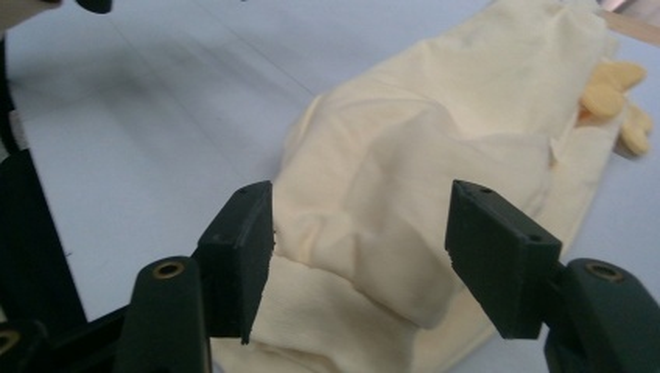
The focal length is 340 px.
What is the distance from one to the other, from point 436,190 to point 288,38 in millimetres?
281

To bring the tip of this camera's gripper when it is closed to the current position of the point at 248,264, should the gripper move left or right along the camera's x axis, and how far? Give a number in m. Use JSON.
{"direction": "left", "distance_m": 0.027}

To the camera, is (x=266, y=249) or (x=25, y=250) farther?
(x=25, y=250)

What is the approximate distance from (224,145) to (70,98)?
15.4 cm

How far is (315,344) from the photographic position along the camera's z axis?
0.131m

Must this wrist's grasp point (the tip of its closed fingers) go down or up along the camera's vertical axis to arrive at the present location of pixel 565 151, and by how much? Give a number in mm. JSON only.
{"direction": "up", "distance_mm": 30}

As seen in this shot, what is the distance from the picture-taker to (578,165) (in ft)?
0.718

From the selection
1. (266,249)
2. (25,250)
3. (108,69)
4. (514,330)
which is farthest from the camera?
(108,69)

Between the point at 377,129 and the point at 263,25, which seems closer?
the point at 377,129

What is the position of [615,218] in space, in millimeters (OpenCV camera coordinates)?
(177, 20, 208)

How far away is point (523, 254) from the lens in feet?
0.221

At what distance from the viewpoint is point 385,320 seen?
0.129 m

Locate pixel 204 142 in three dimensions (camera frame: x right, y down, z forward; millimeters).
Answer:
(-94, -33, 253)

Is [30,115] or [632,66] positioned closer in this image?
[632,66]

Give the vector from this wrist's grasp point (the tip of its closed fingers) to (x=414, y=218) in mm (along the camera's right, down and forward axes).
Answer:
(21, 5, 4)

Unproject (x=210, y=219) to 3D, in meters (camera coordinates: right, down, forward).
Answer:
(-0.074, 0.021, 0.210)

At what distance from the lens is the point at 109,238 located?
7.98 inches

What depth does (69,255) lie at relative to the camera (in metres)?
0.196

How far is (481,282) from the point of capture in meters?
0.081

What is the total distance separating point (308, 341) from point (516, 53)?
0.255m

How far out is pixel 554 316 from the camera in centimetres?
6.6

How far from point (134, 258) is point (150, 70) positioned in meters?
0.198

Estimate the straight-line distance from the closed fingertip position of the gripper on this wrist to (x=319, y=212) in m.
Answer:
0.039

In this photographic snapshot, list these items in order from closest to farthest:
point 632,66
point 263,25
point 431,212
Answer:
point 431,212
point 632,66
point 263,25

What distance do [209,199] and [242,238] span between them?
0.529 feet

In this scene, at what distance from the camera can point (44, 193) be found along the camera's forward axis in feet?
0.738

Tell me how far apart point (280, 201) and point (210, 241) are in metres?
0.087
